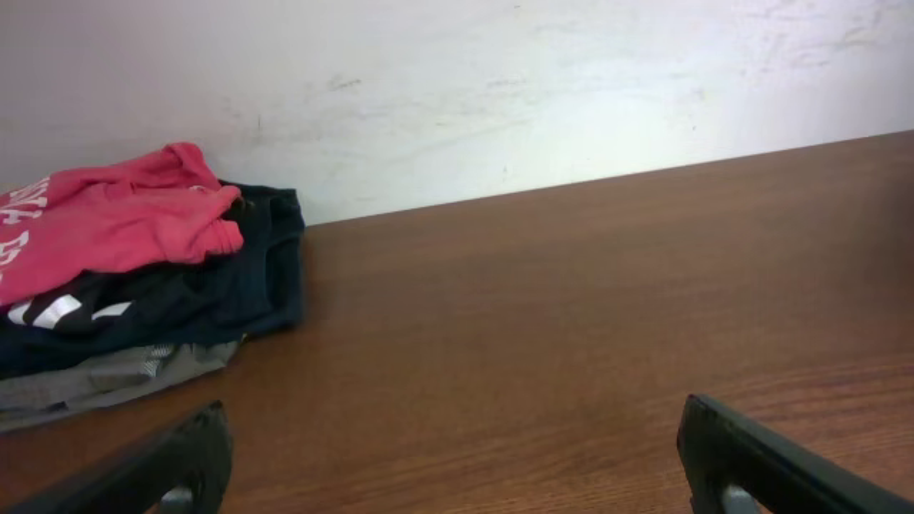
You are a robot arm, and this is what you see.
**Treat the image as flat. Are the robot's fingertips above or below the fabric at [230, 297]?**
below

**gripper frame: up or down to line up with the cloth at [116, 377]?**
down

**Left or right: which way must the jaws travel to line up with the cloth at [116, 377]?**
left

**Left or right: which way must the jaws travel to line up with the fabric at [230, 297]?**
left

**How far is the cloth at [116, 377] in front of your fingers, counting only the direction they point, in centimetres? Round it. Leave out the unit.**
20

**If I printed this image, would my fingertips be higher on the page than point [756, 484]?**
yes

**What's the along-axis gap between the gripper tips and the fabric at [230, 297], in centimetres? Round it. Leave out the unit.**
25

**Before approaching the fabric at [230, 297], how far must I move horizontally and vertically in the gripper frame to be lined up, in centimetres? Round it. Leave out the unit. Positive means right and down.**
-19, 12

